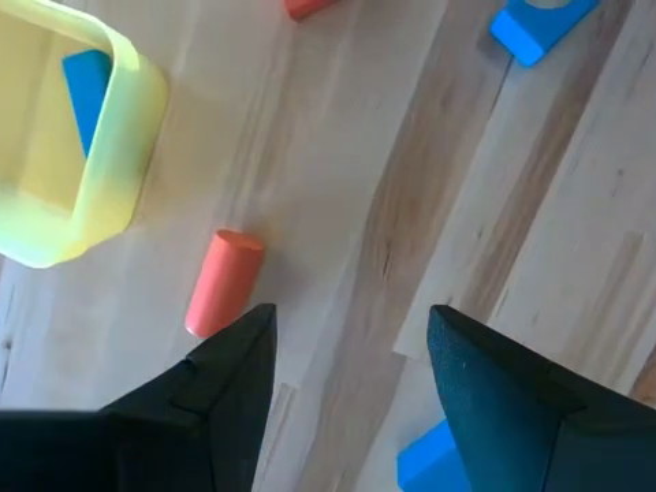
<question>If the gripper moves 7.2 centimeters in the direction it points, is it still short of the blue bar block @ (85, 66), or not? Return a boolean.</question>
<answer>True</answer>
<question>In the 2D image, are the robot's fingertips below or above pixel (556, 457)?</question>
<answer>Above.</answer>
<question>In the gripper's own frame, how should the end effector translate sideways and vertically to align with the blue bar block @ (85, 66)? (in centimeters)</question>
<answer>Left by 14.5 centimeters, up by 6.9 centimeters.</answer>
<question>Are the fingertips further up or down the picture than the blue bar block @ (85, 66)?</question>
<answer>Down.</answer>
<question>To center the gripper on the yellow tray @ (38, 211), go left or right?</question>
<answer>Left.</answer>
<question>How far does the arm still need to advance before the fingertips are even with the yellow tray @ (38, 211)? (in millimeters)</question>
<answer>181 millimeters.</answer>
